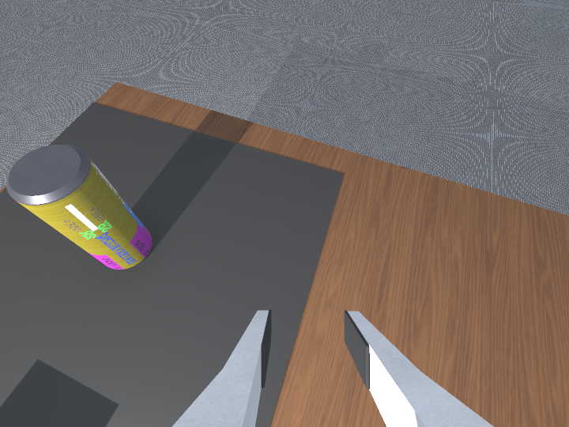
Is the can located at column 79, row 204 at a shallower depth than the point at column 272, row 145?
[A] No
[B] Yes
[B] Yes
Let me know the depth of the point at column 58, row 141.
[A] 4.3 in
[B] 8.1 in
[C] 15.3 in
[C] 15.3 in
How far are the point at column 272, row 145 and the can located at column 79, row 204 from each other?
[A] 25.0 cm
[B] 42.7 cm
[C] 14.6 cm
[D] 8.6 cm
[A] 25.0 cm
